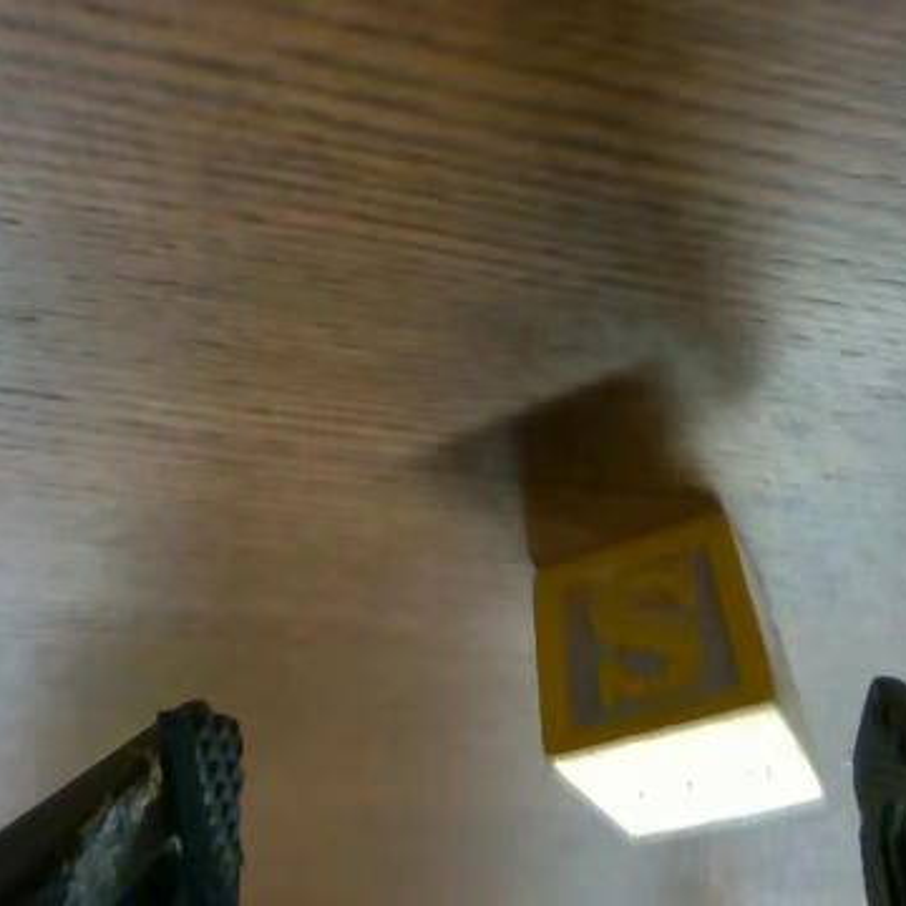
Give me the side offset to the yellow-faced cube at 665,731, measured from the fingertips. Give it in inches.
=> Right: 0.7 in
